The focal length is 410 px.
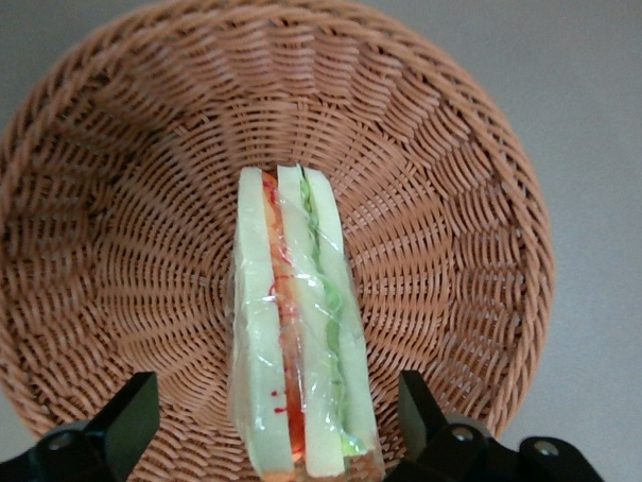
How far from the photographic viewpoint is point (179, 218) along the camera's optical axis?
0.244m

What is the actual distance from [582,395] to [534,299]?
121mm

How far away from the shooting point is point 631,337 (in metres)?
0.260

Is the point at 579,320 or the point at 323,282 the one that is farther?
the point at 579,320

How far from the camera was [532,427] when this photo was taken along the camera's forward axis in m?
0.274

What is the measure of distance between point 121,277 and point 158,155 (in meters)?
0.078

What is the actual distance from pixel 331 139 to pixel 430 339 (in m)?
0.133

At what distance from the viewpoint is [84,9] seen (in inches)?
9.35

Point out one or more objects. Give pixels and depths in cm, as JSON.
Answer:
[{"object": "sandwich", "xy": [296, 332], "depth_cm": 15.6}]

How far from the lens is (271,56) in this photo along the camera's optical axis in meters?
0.207

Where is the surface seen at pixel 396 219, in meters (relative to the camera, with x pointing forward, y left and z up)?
(0.238, -0.044, 0.013)

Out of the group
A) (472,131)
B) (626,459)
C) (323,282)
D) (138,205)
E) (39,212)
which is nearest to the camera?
(323,282)

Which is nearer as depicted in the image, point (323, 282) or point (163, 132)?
point (323, 282)

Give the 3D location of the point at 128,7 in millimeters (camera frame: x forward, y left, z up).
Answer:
(236, 110, 133)

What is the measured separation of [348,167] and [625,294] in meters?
0.194

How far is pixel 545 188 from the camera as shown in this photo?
245mm

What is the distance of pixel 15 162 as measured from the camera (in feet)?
0.651

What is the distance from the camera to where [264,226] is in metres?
0.177
